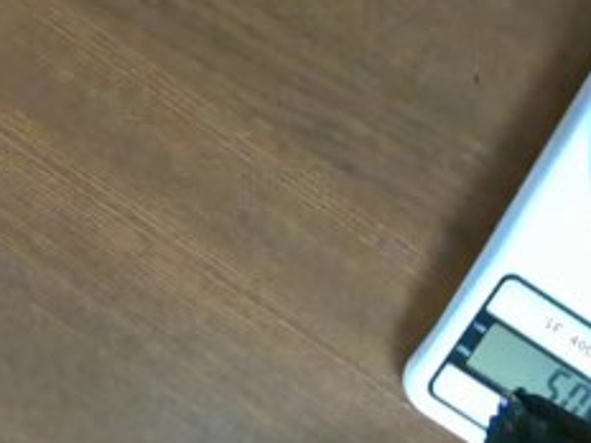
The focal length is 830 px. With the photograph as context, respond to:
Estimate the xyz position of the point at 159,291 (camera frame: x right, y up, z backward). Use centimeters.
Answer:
(-5.3, -2.7, -32.0)

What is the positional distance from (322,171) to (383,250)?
0.040 m

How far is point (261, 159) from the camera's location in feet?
1.078

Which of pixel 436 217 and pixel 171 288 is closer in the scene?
pixel 171 288

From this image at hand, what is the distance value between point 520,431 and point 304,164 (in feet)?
0.773

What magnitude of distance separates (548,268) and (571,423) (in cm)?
24.9

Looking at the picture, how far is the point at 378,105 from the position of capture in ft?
1.118

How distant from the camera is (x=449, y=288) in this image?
13.86 inches

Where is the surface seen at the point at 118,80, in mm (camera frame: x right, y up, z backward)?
(-68, 54, -312)

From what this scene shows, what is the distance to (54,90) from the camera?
0.305 meters

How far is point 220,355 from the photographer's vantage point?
0.328 meters

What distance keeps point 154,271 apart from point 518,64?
16.9cm

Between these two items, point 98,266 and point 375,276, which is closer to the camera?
point 98,266

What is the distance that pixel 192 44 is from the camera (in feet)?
1.047

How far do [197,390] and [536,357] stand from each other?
5.02 inches

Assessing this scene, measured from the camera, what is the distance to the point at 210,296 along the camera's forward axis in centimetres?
32.6

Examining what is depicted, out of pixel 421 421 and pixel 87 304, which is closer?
pixel 87 304

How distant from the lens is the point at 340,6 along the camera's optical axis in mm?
335

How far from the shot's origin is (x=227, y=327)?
1.077 ft

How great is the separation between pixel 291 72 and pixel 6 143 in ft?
0.378

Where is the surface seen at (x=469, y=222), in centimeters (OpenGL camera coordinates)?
(6.7, 0.0, -35.3)
